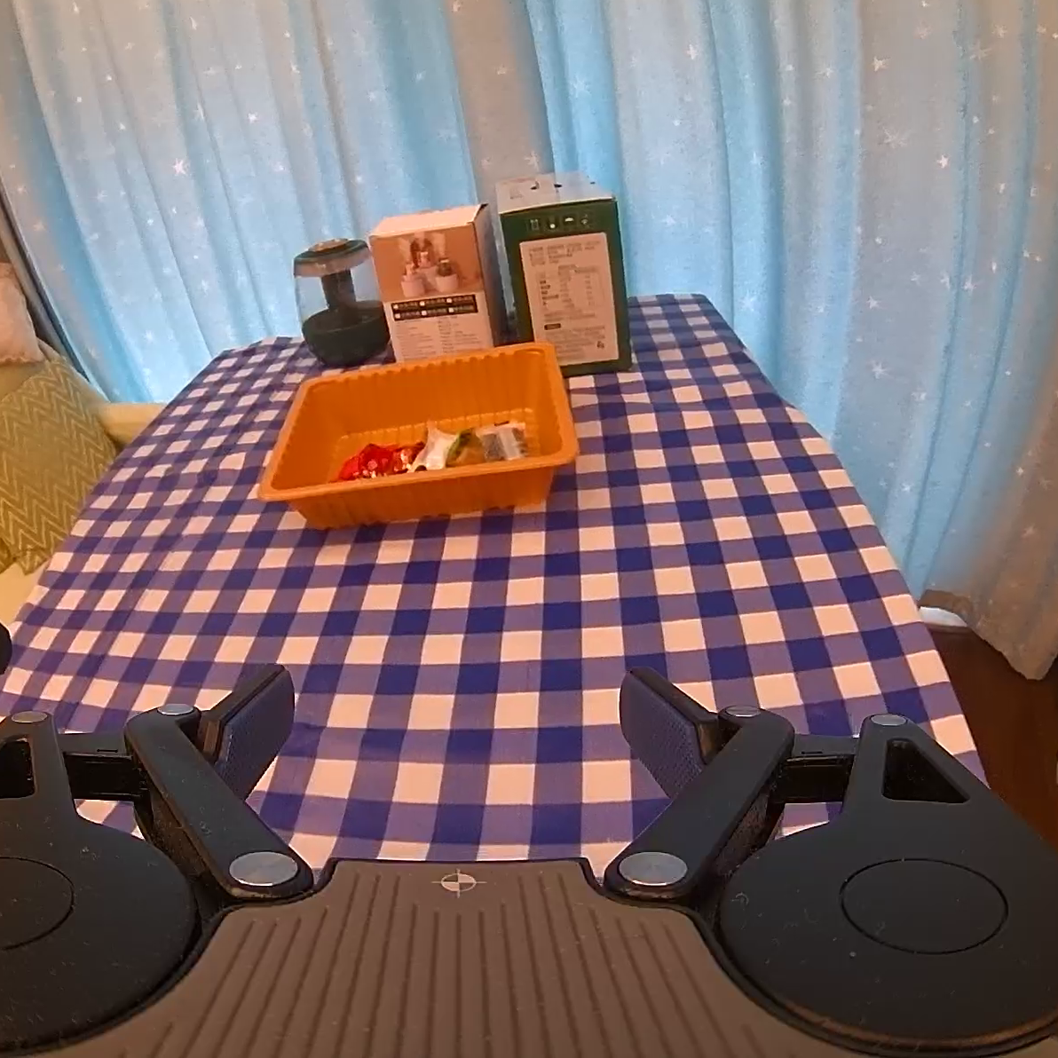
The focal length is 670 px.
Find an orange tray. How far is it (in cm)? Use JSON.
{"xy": [337, 414], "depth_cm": 72.3}
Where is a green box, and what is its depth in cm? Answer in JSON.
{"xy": [559, 230], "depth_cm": 66.0}
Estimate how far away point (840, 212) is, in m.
0.790
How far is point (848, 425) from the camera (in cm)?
99.4
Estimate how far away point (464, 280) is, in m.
0.784
